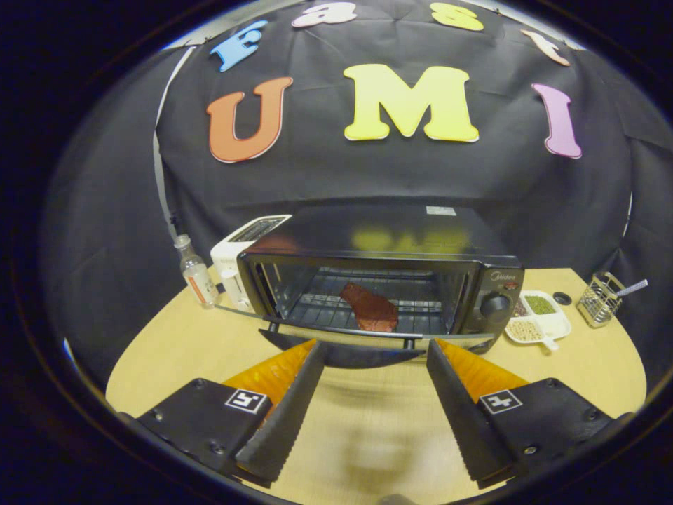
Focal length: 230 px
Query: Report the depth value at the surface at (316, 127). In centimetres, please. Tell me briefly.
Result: Estimated at 52.4 centimeters.
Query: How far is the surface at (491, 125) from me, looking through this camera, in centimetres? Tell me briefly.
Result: Roughly 39.8 centimeters.
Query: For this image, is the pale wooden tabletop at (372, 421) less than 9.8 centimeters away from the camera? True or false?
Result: False
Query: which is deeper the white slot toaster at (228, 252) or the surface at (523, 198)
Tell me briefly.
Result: The surface at (523, 198), I'd say.
